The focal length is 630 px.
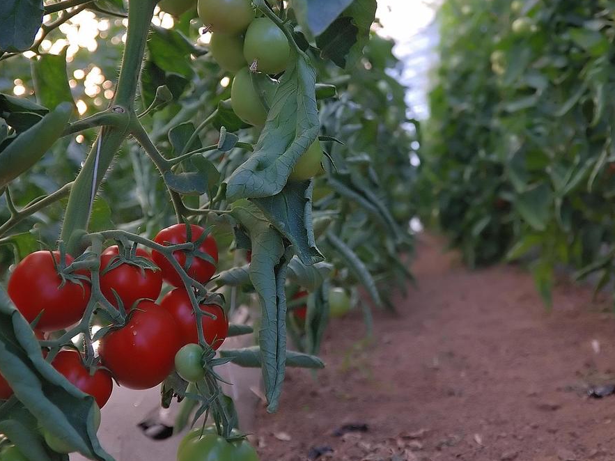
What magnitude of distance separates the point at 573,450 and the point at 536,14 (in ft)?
4.43

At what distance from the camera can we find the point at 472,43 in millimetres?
2706

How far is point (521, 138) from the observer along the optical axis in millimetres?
2029

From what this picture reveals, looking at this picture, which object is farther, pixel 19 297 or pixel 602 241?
pixel 602 241

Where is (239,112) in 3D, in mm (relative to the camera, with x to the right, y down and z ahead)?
(-66, -116, 620)

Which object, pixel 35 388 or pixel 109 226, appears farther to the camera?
pixel 109 226

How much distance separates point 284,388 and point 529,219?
34.5 inches

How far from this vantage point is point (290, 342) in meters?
1.62

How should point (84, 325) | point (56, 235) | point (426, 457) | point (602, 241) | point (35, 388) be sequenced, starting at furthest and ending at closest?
point (602, 241), point (56, 235), point (426, 457), point (84, 325), point (35, 388)

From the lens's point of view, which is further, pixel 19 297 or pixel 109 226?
pixel 109 226

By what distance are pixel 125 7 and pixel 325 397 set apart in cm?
97

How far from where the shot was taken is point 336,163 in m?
1.08

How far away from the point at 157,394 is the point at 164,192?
15.1 inches

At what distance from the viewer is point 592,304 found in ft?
6.67

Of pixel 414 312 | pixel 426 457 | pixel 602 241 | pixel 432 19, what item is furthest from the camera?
pixel 432 19

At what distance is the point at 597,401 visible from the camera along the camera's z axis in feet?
4.22

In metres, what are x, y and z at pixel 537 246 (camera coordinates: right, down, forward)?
(1.00, 0.07, 2.73)

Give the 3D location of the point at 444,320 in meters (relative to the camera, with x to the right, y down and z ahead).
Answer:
(0.46, 0.30, 2.16)

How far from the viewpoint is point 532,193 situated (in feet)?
6.26

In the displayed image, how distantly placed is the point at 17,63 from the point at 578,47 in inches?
60.8

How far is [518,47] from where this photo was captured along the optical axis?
1933mm

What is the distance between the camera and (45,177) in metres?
1.54

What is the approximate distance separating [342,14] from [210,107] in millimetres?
545
